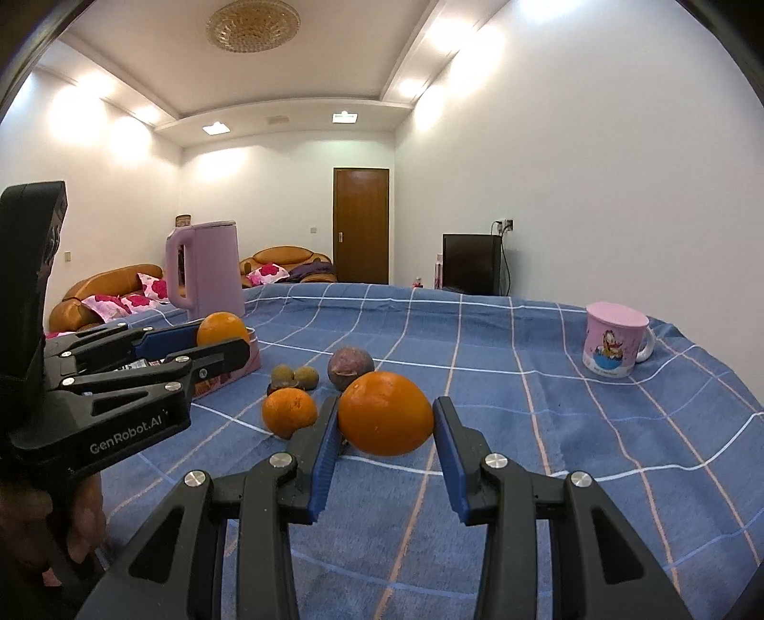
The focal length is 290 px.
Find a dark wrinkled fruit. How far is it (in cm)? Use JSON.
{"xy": [348, 362], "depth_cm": 28.7}
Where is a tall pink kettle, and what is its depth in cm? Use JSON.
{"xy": [213, 283], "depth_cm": 52.3}
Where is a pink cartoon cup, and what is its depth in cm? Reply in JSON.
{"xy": [616, 330], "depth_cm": 29.3}
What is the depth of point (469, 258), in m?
1.888
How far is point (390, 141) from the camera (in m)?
4.098
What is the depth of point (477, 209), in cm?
197.7
